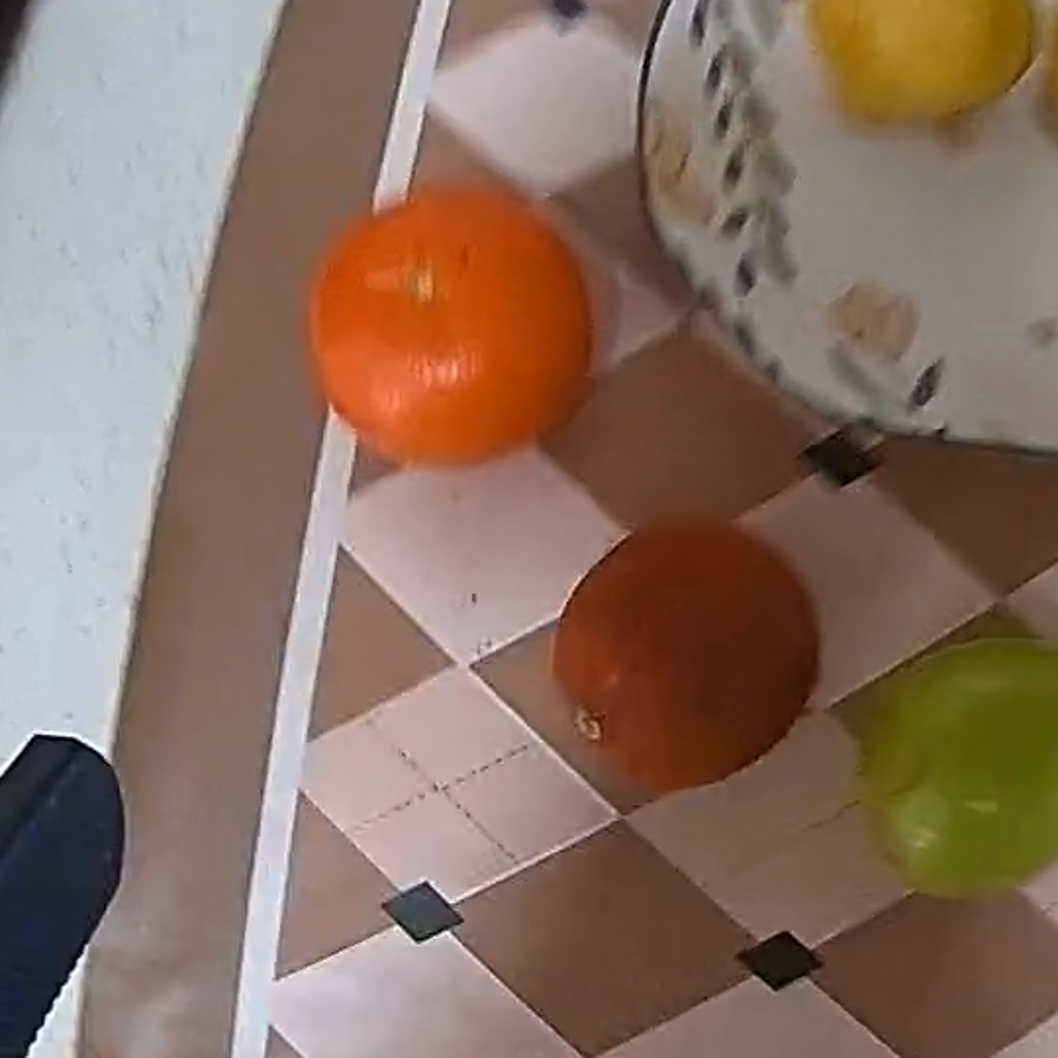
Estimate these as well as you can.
Swiping on a touchscreen showing this image from the green fruit located at (986, 741) straight over to the small orange located at (453, 308), would the swipe go right or left?
A. left
B. right
=> A.
With y measured upward from the image's bottom edge, is the y of the small orange located at (453, 308) less than the y of the green fruit located at (986, 741)?
A. no
B. yes
=> A.
Suppose the left side of the image were blacked out. Would the green fruit located at (986, 741) be hidden?
A. yes
B. no
=> B.
